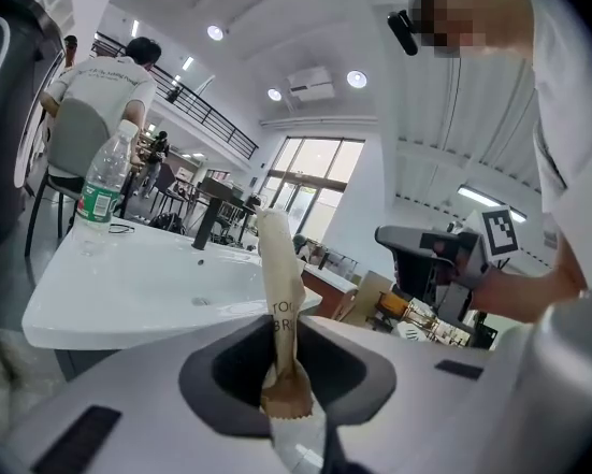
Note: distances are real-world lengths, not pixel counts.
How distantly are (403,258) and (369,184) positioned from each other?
449.6 cm

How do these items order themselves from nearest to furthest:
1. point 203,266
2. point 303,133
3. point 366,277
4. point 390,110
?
point 203,266 → point 390,110 → point 366,277 → point 303,133

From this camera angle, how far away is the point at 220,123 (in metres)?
4.687

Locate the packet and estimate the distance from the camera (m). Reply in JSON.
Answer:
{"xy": [275, 289], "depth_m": 0.102}

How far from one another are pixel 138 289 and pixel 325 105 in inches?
256.48

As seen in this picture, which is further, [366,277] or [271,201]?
[271,201]

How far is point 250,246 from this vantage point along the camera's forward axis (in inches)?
126.05

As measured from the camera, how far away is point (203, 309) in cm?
22.2

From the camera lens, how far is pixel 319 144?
524.5 centimetres

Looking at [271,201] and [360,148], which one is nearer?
[360,148]

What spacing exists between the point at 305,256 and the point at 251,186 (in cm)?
415.2

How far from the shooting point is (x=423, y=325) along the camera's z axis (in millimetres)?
2840

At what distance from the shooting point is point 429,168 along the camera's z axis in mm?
2219

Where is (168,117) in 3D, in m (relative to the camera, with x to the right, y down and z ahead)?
(-3.641, -3.528, 3.277)

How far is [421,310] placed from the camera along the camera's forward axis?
119.26 inches

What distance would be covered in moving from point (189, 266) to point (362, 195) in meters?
4.397

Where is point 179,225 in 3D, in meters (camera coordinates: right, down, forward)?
(-0.821, -0.088, 0.991)

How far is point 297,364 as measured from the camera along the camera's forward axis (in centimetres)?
9.1
